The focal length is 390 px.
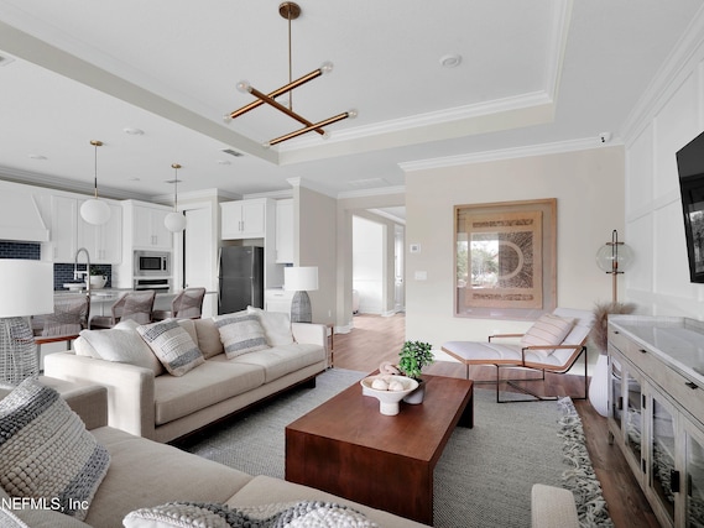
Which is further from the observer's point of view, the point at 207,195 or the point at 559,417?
the point at 207,195

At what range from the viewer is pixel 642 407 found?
6.24 feet

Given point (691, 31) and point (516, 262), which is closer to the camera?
point (691, 31)

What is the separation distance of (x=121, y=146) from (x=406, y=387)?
4123 millimetres

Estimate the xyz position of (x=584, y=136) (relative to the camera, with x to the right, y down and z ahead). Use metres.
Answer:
(2.40, -1.32, 4.05)

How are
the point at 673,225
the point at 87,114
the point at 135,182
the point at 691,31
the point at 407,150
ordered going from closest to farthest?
1. the point at 691,31
2. the point at 673,225
3. the point at 87,114
4. the point at 407,150
5. the point at 135,182

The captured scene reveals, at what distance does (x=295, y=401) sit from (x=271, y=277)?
3.28 metres

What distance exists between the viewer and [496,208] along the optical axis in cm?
462

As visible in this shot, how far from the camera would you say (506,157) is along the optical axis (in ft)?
14.9

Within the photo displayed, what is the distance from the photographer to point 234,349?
329 centimetres

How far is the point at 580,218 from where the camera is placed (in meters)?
4.26

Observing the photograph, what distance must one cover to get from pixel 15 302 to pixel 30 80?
213 centimetres

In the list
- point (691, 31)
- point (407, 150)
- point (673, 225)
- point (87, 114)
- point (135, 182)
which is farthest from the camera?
point (135, 182)

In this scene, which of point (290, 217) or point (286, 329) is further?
point (290, 217)

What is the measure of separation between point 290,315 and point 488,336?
231cm

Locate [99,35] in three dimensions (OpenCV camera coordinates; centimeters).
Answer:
(-175, -158, 267)

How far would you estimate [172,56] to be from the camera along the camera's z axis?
2.95 meters

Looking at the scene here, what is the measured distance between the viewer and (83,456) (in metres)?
1.24

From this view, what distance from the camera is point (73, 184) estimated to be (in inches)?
240

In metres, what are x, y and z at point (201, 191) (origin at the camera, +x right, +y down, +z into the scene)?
(-2.62, -1.26, 6.71)

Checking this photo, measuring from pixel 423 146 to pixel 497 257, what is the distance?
5.11 ft

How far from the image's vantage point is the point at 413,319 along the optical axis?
5049 mm

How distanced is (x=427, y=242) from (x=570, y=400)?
2.37 metres
